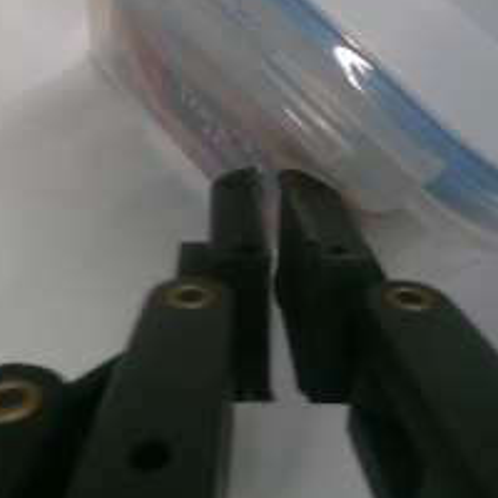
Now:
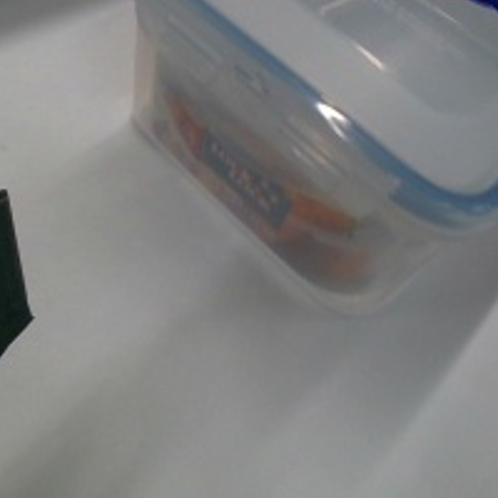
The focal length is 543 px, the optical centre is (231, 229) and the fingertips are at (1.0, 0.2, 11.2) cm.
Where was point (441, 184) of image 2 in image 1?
out of view
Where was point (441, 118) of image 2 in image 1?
out of view
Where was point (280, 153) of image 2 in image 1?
[262, 106]
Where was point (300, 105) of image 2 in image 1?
[292, 35]
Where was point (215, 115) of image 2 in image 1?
[178, 47]
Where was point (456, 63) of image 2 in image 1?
out of view
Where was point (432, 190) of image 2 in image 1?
[491, 176]
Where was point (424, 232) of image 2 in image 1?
[467, 237]
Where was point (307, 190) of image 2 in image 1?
[301, 162]
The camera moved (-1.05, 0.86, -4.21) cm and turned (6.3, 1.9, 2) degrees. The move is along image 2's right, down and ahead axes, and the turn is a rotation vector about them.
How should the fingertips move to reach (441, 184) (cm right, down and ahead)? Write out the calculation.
Match in image 1: out of view, so can't triangulate
Depth by eye ≈ 12.0 cm
Right of the camera = (x - centre x) * depth / focal length = (441 - 231) * 12.0 / 543 = 4.6 cm
Down from the camera = (y - centre y) * depth / focal length = (184 - 229) * 12.0 / 543 = -1.0 cm
From the fingertips = (right, down, depth) - fingertips = (4.6, -1.0, 12.0) - (1.0, 0.2, 11.2) = (3.6, -1.2, 0.8) cm
If I closed now, would that point be between the fingertips? maybe
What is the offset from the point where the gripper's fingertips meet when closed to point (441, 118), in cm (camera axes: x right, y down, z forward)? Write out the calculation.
Match in image 1: out of view, so can't triangulate
Depth by eye ≈ 13.2 cm
Right of the camera = (x - centre x) * depth / focal length = (441 - 231) * 13.2 / 543 = 5.1 cm
Down from the camera = (y - centre y) * depth / focal length = (118 - 229) * 13.2 / 543 = -2.7 cm
From the fingertips = (right, down, depth) - fingertips = (5.1, -2.7, 13.2) - (1.0, 0.2, 11.2) = (4.1, -2.9, 2.0) cm
If I closed now, would that point be between the fingertips? no
